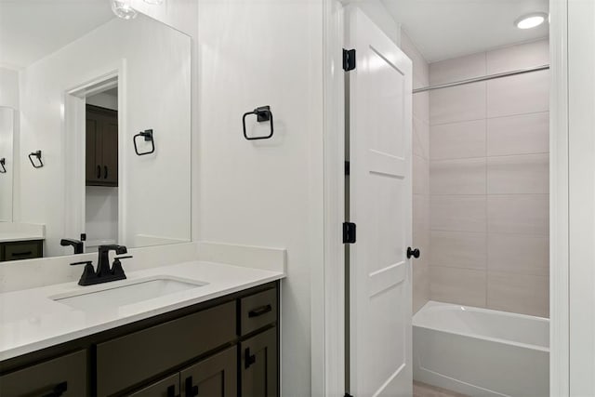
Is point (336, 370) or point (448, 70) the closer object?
point (336, 370)

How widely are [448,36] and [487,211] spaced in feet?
4.78

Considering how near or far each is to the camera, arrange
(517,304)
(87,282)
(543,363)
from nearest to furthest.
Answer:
1. (87,282)
2. (543,363)
3. (517,304)

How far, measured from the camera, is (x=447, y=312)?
9.80 ft

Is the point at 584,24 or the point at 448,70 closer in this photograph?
the point at 584,24

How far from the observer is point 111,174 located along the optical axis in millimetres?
1627

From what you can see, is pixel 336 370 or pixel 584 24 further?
pixel 336 370

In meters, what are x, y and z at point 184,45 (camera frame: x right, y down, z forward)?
(-0.62, -0.84, 1.91)

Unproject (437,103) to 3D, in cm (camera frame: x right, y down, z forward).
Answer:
(127, -86, 319)

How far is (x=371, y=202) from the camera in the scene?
169 centimetres

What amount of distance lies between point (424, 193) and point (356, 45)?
1859mm

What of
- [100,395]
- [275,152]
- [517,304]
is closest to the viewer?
[100,395]

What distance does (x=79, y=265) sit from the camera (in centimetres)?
146

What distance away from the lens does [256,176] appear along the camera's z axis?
1.72m

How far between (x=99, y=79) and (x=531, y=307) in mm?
3313

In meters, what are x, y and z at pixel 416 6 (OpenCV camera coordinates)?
(0.78, -1.26, 2.29)

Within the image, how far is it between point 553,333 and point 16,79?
6.65ft

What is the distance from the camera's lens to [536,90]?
274 cm

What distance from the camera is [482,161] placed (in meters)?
2.98

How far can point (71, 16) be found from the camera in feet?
4.87

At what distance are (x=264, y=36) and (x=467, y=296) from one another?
8.79 feet

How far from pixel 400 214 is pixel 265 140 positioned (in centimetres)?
89

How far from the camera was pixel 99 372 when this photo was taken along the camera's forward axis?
3.13 ft
